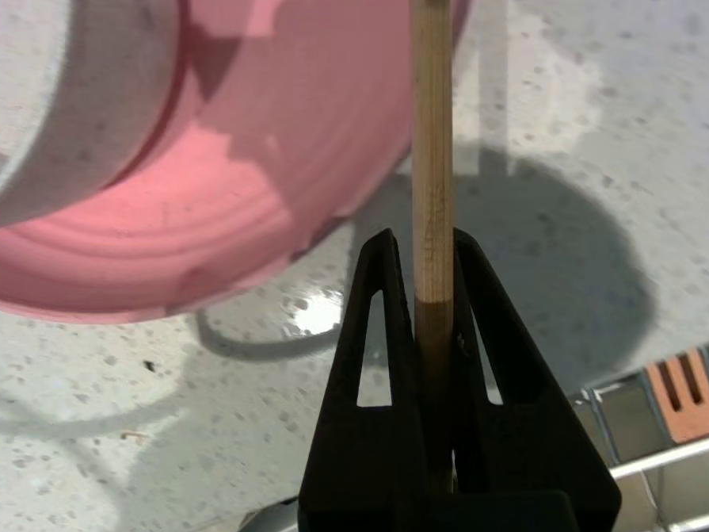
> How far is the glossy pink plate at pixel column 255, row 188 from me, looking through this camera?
14.7 cm
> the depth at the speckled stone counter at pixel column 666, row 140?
12.7 cm
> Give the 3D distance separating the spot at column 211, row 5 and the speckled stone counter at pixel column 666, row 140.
12.7 cm
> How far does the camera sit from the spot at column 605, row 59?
12.7 cm
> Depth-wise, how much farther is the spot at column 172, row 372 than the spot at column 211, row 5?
2.4 cm
